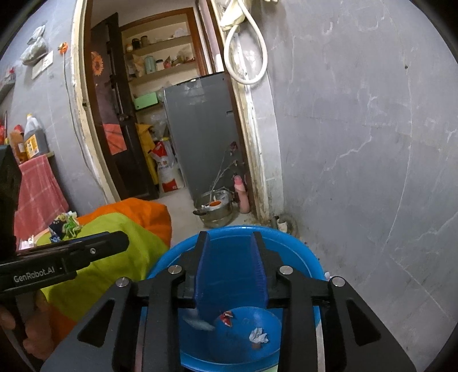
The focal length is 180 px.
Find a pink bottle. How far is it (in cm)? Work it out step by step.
Pixel: (244, 204)
Opposite edges: (237, 175), (245, 213)
Size in pixels = √((245 - 237)² + (213 - 175)²) = 39 px
Physical size ≈ 23.6 cm
Depth = focal length × physical size / size in pixels = 180 × 23.6 / 39 = 108.9 cm
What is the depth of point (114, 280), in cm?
17.8
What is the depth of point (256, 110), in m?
0.707
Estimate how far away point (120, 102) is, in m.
1.176
